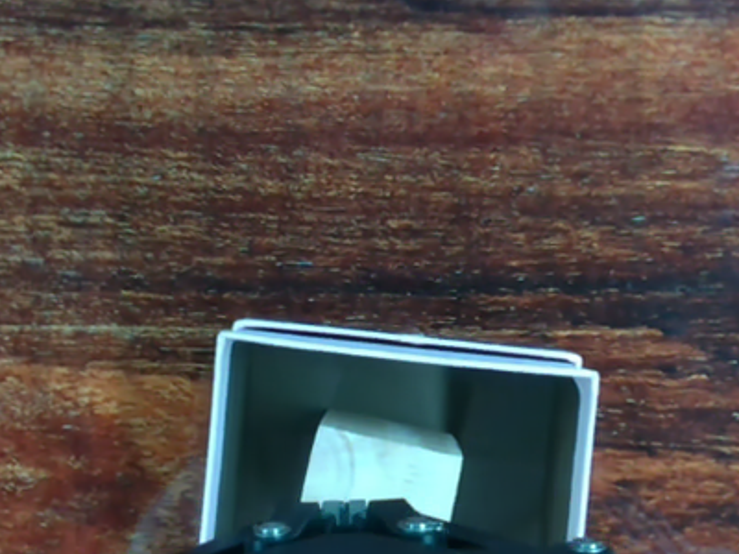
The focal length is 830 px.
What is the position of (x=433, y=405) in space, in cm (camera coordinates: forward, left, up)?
(39.0, -3.0, -6.0)

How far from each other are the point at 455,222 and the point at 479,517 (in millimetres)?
139

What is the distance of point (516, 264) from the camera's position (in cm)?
39.6

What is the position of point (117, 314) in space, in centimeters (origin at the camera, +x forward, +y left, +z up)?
(39.7, 12.1, -1.8)

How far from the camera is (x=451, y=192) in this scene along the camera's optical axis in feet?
1.301

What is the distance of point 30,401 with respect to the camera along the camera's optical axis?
0.397 m

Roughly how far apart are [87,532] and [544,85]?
0.997ft

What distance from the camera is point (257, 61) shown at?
397 mm

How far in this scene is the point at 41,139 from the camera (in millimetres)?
397

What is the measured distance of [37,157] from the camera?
397mm

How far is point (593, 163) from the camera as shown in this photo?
0.396 meters

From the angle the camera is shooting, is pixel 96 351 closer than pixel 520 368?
No

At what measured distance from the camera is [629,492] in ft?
1.297

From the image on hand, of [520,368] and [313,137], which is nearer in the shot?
[520,368]

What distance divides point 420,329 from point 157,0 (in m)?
0.199

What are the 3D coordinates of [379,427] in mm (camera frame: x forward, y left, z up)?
(364, -4, -66)

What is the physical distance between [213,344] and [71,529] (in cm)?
11.3

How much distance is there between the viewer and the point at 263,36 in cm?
39.7

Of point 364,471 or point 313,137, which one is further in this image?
point 313,137

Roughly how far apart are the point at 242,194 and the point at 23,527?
0.630 ft

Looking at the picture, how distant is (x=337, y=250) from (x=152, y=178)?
95 millimetres
